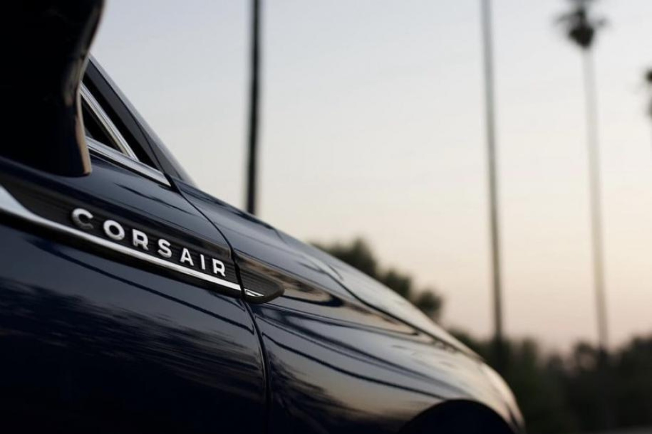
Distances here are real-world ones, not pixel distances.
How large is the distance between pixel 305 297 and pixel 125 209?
0.47 meters

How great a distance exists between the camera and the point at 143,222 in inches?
65.8

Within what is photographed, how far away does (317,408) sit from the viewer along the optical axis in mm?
1905

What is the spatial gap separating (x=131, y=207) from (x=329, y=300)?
544 millimetres

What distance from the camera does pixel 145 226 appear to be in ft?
5.49

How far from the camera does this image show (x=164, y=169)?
210 cm

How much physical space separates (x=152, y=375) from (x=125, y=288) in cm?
13

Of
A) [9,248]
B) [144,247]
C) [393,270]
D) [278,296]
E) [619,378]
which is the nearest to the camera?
[9,248]

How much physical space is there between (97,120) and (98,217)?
43cm

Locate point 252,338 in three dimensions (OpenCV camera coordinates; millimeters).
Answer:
(-117, 192, 1770)

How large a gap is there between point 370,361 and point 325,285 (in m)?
0.17

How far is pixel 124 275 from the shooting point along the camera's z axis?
1.55m

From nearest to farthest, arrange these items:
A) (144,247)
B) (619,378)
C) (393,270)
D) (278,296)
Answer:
(144,247)
(278,296)
(393,270)
(619,378)

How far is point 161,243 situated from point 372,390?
593mm

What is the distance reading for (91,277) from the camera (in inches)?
58.5

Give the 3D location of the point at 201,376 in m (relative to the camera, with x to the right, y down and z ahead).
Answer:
(-0.18, 0.23, 1.64)

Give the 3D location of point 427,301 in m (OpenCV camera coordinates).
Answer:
(4.19, 3.50, 46.31)

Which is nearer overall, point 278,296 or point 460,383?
point 278,296

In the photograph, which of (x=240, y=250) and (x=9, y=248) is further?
(x=240, y=250)

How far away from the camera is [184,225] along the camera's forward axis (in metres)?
1.78

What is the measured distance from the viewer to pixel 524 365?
59.1 meters

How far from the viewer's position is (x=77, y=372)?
143 cm

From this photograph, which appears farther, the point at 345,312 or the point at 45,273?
the point at 345,312
